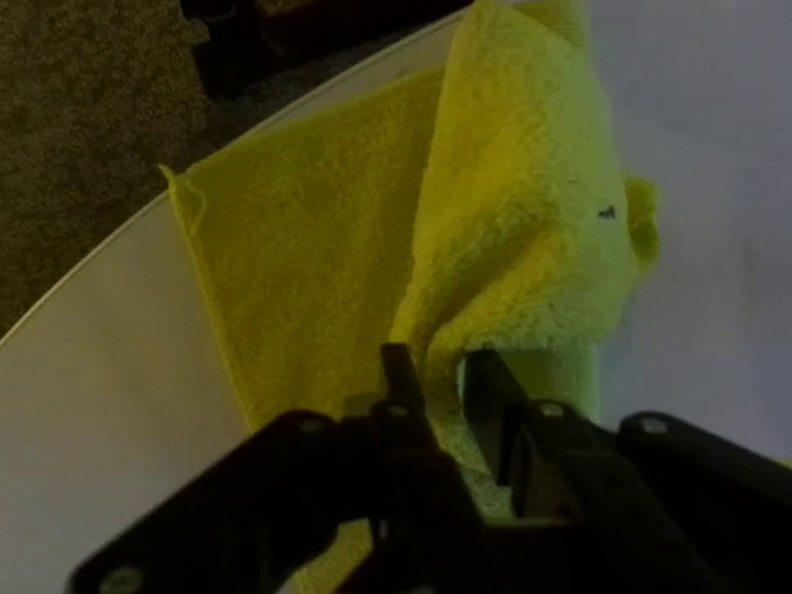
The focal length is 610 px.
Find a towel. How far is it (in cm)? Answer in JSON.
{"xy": [497, 242], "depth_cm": 15.9}
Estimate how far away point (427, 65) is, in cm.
21.8
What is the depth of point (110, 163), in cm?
102.6
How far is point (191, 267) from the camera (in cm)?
24.8
